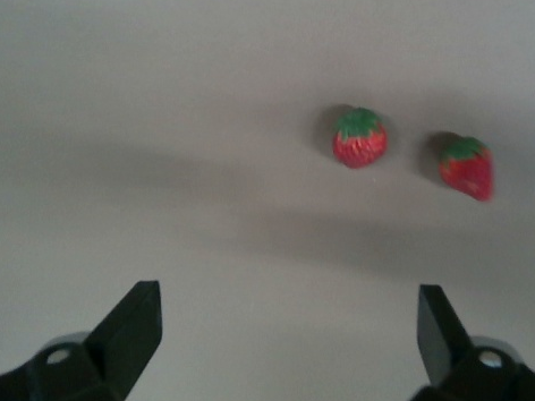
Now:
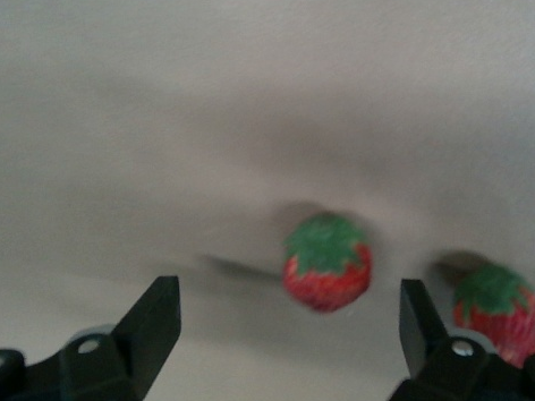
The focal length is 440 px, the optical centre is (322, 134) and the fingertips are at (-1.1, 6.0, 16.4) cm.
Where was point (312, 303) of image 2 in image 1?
[351, 158]
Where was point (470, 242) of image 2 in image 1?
[447, 124]
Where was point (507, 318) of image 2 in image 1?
[469, 161]
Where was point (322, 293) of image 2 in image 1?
[357, 151]
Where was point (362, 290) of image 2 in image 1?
[381, 152]
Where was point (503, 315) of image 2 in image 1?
[467, 160]
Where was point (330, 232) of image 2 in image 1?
[360, 115]
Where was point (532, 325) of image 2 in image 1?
[485, 166]
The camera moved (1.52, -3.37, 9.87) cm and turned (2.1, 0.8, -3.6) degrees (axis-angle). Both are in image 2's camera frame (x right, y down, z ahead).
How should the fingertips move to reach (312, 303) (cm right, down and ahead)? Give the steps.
Same point in image 1: (351, 158)
Lens distortion: small
Without the rotation = (351, 158) rotated by (-2.1, -0.8, 3.6) degrees = (343, 176)
Shift in y = 176 − 303 = -127 px
Pixels from centre = 176 − 134 = 42 px
Depth = (focal length × move down − pixels from centre × move ahead) / shift = (440 × (-3.37) − 42 × 9.87) / (-127) = (-1482.8 − 414.54) / (-127) = -1897.34 / (-127) = 14.9 cm
Right of the camera = (x − centre x) × depth / focal length = (312 − 322) × 14.9 / 440 = -0.3 cm
Down from the camera = (y − centre y) × depth / focal length = (303 − 134) × 14.9 / 440 = 5.7 cm
Offset = (right, down, depth) − fingertips = (-0.3, 5.7, 14.9) − (-1.1, 6.0, 16.4) = (0.8, -0.3, -1.5) cm
Would the fingertips close on that exact spot? yes
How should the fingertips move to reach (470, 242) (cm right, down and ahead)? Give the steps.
Same point in image 1: (447, 124)
Lens distortion: small
Without the rotation = (447, 124) rotated by (-2.1, -0.8, 3.6) degrees = (440, 148)
Shift in y = 148 − 242 = -94 px
Pixels from centre = 148 − 134 = 14 px
Depth = (focal length × move down − pixels from centre × move ahead) / shift = (440 × (-3.37) − 14 × 9.87) / (-94) = (-1482.8 − 138.18) / (-94) = -1620.98 / (-94) = 17.2 cm
Right of the camera = (x − centre x) × depth / focal length = (470 − 322) × 17.2 / 440 = 5.8 cm
Down from the camera = (y − centre y) × depth / focal length = (242 − 134) × 17.2 / 440 = 4.2 cm
Offset = (right, down, depth) − fingertips = (5.8, 4.2, 17.2) − (-1.1, 6.0, 16.4) = (6.9, -1.8, 0.8) cm
Would the fingertips close on that exact spot? no
